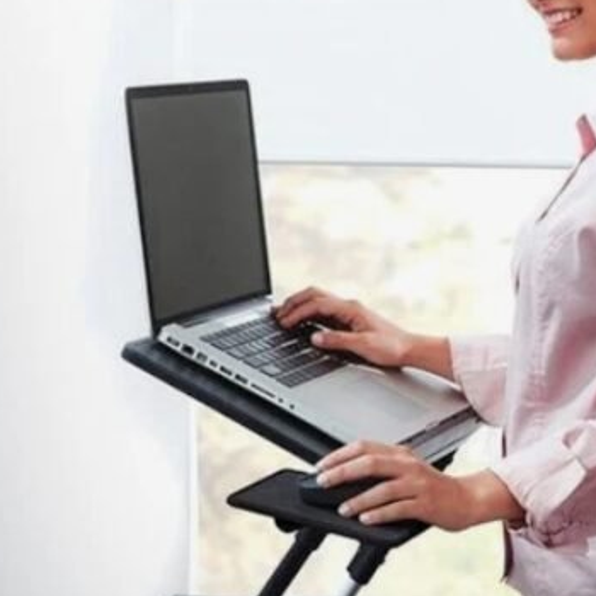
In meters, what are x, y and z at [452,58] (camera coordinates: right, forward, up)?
(0.25, 3.55, 0.39)

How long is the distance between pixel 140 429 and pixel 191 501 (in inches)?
10.4

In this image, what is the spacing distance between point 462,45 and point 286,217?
623 millimetres

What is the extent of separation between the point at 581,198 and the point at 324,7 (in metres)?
1.71

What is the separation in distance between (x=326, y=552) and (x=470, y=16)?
116cm

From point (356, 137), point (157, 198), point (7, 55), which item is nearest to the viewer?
point (157, 198)

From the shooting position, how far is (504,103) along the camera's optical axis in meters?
3.54

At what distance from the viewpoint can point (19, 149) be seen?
10.0 ft

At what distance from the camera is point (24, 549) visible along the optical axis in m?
3.13

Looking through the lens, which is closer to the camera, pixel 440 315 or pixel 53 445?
pixel 53 445

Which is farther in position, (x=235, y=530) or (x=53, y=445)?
(x=235, y=530)

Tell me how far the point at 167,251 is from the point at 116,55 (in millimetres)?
1315

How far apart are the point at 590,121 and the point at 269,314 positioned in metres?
0.49

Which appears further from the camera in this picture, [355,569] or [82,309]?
[82,309]

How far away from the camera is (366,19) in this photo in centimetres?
358

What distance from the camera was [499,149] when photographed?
11.6 ft

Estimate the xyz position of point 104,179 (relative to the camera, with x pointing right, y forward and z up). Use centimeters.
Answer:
(-30, 342, 18)

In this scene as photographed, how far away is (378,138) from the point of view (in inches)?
141

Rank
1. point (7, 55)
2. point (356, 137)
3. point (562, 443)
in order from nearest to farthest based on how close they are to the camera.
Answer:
point (562, 443), point (7, 55), point (356, 137)

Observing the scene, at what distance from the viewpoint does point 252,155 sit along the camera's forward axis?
2467mm

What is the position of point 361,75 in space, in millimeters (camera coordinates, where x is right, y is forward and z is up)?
(105, 3589, 364)

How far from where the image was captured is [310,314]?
2.38 metres

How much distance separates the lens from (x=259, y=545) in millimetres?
4115
